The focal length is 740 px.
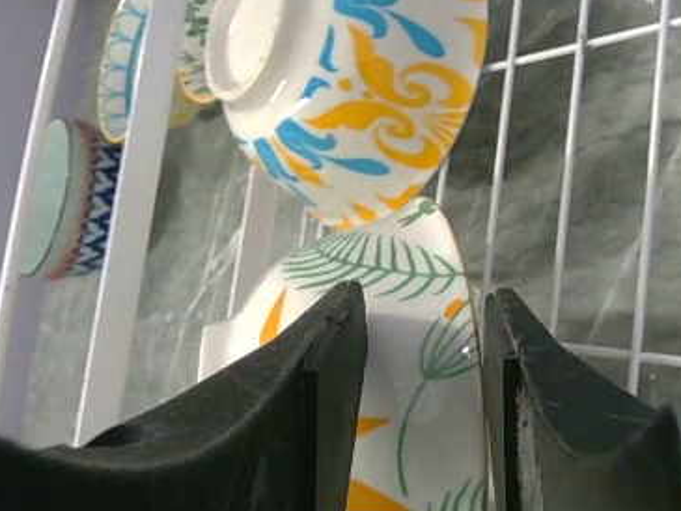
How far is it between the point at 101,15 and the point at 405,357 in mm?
705

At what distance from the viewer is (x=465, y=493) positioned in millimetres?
143

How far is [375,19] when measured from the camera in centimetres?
21.9

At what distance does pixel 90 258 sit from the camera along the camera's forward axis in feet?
1.723

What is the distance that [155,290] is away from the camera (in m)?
0.539

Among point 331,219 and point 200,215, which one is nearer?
point 331,219

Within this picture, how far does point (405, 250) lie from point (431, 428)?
0.042 m

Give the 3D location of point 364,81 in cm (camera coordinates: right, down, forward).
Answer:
(0.8, -5.3, 22.2)

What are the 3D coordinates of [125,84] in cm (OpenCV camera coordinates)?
(-14.7, -11.9, 52.8)

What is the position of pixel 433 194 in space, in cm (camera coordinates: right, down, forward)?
(3.9, -2.5, 30.5)

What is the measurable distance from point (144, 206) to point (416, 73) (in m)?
0.124

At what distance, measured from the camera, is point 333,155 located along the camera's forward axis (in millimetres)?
236

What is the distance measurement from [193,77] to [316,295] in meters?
0.271

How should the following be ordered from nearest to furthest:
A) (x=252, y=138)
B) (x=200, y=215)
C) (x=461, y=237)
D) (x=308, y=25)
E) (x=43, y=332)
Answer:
(x=308, y=25) → (x=252, y=138) → (x=461, y=237) → (x=200, y=215) → (x=43, y=332)

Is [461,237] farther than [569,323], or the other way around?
[461,237]

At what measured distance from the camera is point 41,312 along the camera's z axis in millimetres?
764

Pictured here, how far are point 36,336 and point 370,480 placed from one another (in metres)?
0.705

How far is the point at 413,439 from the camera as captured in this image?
0.146 metres

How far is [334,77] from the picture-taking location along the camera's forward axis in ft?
0.730

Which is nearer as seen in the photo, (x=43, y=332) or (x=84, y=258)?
(x=84, y=258)

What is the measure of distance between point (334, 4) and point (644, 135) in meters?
0.107

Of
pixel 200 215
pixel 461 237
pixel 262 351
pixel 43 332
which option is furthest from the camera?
pixel 43 332

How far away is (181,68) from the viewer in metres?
0.412
